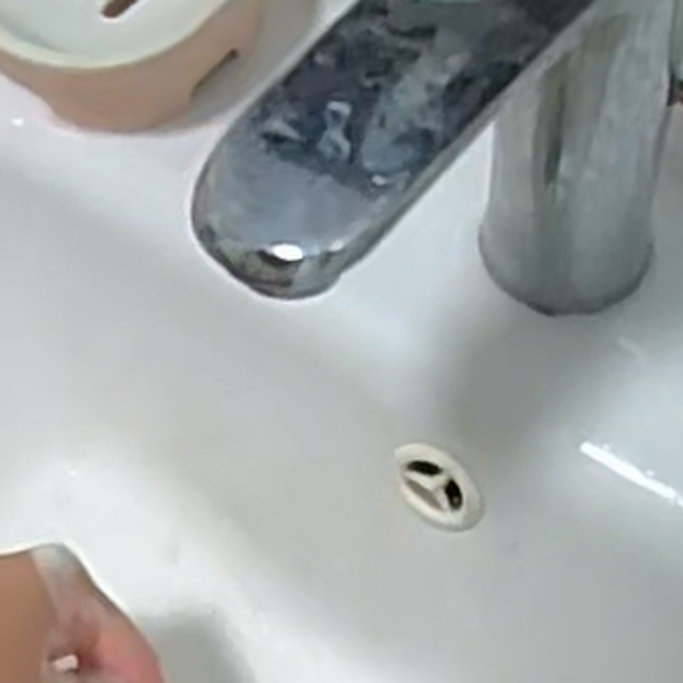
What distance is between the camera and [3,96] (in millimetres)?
458

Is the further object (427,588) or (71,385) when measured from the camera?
(71,385)

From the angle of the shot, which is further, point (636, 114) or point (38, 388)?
point (38, 388)

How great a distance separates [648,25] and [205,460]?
0.236 meters

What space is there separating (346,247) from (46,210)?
0.762ft

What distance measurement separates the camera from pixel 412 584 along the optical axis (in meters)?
0.458

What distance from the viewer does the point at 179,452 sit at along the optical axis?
497 millimetres

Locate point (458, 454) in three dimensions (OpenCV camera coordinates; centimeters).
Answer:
(3.2, 3.1, 41.6)

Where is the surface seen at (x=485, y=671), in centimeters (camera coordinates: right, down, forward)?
(4.2, 9.7, 44.9)

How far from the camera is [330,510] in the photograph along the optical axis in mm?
472

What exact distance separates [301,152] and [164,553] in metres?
0.263

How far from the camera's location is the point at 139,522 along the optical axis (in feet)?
1.664

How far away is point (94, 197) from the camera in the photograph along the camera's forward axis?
47.1 centimetres

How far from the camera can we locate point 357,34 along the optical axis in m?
0.277

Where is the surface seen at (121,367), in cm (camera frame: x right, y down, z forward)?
(-7.4, 0.8, 49.5)

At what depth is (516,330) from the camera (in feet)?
1.359

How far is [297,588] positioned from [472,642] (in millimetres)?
63

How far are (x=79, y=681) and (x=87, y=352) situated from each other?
12.9cm

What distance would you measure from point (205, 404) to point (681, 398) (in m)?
0.159

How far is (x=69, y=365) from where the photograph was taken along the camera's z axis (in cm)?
49.9

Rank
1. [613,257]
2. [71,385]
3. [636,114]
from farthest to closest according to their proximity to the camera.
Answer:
[71,385] → [613,257] → [636,114]

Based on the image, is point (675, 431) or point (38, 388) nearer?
point (675, 431)

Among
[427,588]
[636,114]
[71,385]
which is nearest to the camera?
[636,114]
